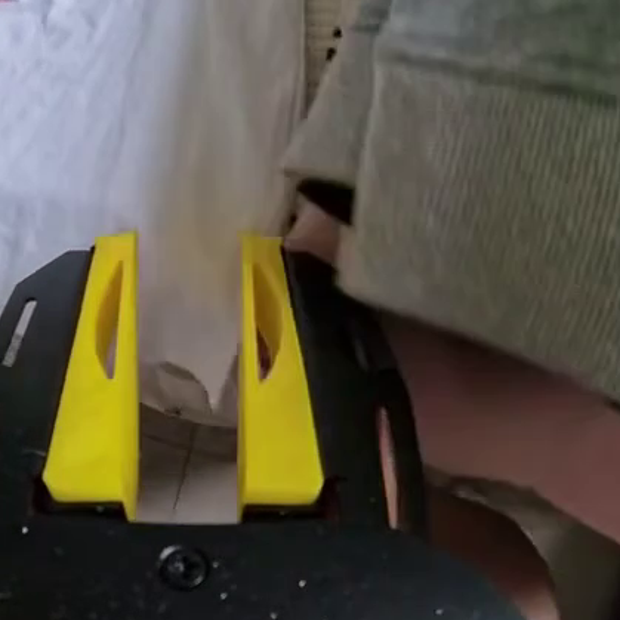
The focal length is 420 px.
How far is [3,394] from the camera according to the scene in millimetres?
63

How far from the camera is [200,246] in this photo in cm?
18.3

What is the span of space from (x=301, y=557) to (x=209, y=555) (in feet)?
0.040

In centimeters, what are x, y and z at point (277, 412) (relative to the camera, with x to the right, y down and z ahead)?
(-0.5, 1.8, 7.5)

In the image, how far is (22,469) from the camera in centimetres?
5.5

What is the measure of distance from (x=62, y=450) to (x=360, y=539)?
4.8 centimetres

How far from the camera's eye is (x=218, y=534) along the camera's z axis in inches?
2.06

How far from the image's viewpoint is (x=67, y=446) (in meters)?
0.060

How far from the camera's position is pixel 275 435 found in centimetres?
7.2

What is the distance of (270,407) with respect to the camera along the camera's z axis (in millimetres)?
75

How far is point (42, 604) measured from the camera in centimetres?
3.8

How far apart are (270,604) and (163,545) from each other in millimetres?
16

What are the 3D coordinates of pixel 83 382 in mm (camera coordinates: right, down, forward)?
(-41, 15, 69)

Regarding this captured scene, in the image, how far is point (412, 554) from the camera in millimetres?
56

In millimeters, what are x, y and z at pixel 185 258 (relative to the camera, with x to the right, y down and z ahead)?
(-56, -23, 182)
